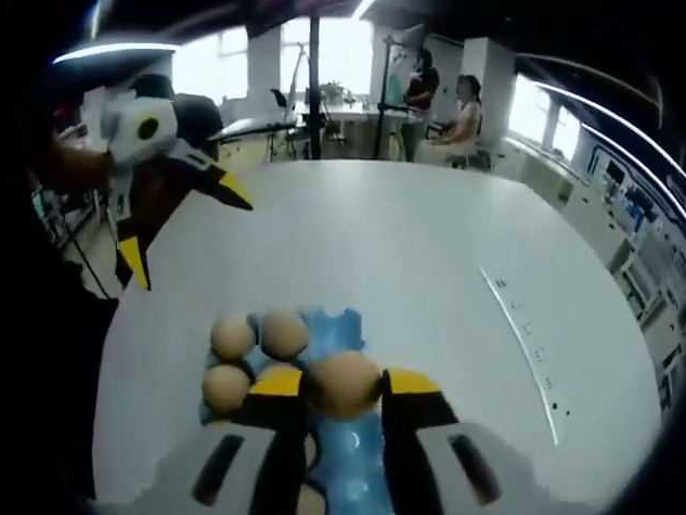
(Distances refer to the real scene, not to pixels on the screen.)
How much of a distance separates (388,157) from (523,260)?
7.343 ft

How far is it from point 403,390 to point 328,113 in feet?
6.933

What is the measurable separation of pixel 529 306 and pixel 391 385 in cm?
30.7

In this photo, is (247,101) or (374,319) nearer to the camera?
(374,319)

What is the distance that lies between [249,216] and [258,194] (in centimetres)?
8.7

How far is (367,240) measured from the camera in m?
0.345

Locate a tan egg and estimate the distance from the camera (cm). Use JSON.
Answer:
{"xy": [343, 383], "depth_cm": 9.2}

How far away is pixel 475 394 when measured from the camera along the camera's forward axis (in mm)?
172

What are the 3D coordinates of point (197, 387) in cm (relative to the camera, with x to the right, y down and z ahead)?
(-14.6, 12.8, 16.6)

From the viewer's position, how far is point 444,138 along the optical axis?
5.748 feet

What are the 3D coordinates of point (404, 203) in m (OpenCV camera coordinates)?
(0.124, -0.110, 0.441)

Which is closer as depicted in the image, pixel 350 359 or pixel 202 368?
pixel 350 359

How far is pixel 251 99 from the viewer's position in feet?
10.088

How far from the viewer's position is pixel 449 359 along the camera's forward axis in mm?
204

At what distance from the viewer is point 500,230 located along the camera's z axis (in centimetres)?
39.6

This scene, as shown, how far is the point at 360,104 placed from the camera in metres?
2.314

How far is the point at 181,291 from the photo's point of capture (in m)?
0.256

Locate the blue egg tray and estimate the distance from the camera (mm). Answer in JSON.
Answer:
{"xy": [345, 460], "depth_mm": 114}

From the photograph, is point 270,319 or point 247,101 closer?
point 270,319

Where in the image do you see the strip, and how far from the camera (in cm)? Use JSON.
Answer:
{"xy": [529, 347], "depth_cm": 20.3}
